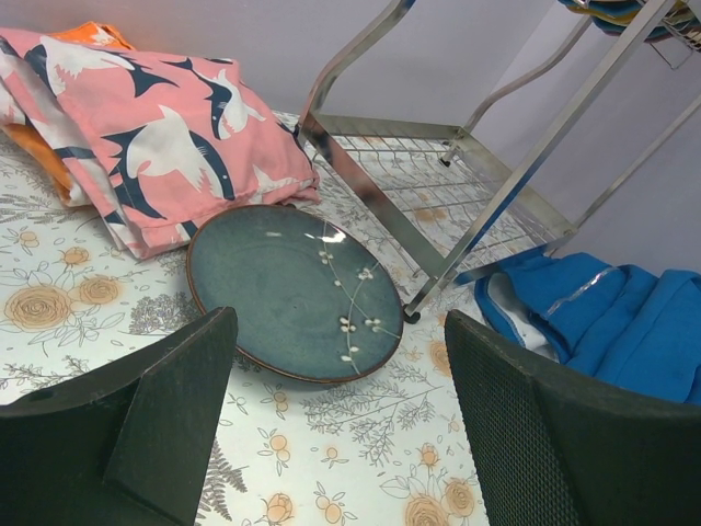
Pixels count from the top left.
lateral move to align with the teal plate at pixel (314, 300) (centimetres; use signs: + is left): 2.6
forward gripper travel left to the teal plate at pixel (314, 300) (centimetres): 16.0
